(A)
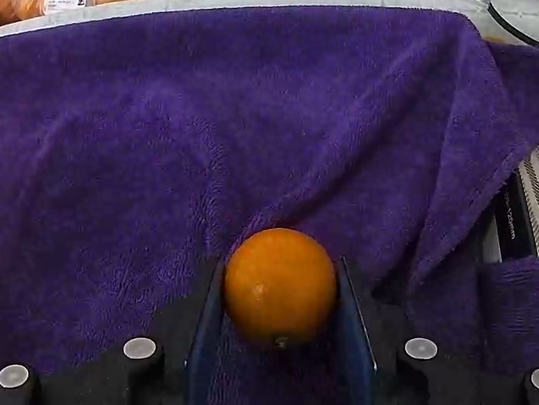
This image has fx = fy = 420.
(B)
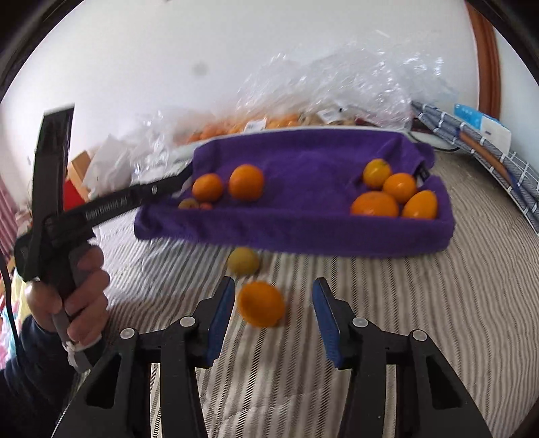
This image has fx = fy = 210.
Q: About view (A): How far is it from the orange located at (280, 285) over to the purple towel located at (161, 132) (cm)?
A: 11.8 cm
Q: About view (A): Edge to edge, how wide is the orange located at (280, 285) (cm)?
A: 2.8 cm
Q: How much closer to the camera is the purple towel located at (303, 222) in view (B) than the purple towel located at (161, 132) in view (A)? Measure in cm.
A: 3.5 cm
